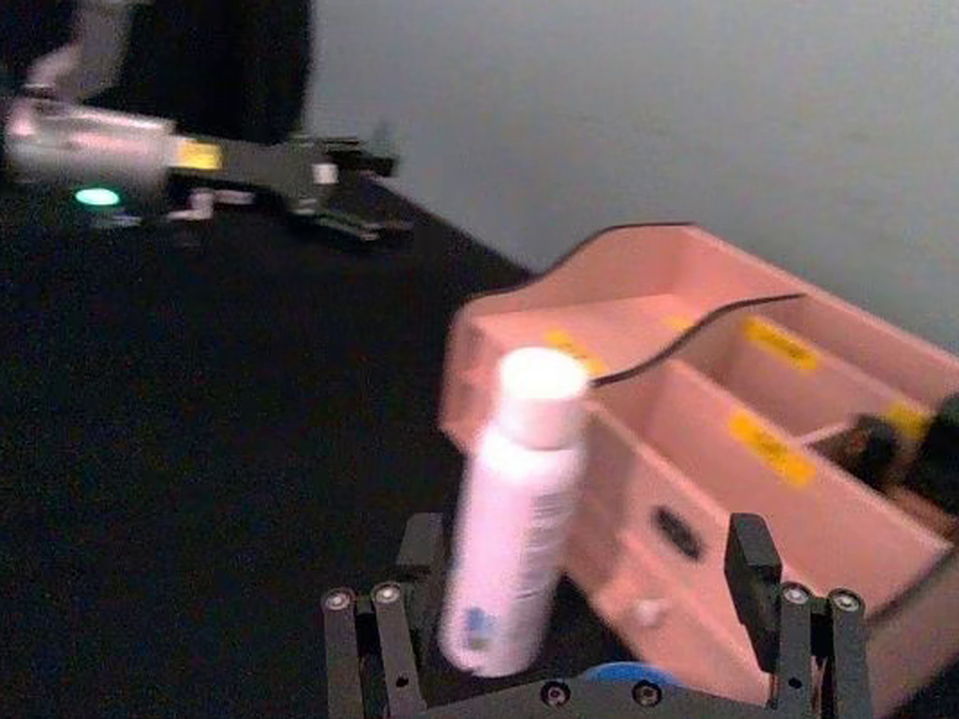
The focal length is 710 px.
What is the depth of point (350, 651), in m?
0.12
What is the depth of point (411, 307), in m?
0.62
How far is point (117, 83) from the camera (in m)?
0.91
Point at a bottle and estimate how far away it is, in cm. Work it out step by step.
Location: (524, 474)
Opposite edges: (462, 499), (568, 525)
Span in pixels = sqrt((568 - 462)^2 + (525 - 499)^2) = 109 px
Actual span ≈ 4.3 cm
Distance = focal length * actual span / span in pixels = 710 * 4.3 / 109 = 28.0 cm
